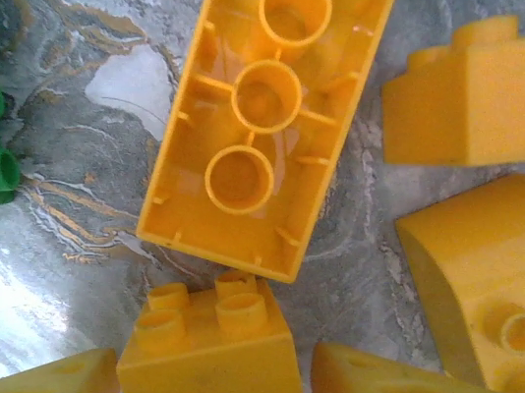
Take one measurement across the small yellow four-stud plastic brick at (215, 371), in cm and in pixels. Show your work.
Actual size: about 3.1 cm
Endpoints: (122, 388), (296, 358)
Size in pixels = sqrt((296 - 122)^2 + (388 - 358)^2) = 177 px
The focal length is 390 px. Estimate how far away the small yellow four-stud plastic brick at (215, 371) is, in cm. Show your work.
Depth = focal length * actual size / size in pixels = 390 * 3.1 / 177 = 6.8 cm
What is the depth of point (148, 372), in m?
0.067
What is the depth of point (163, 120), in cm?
9.1
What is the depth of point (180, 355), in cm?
6.7
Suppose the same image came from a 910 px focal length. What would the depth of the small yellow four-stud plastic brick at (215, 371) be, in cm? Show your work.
Depth = focal length * actual size / size in pixels = 910 * 3.1 / 177 = 15.9 cm
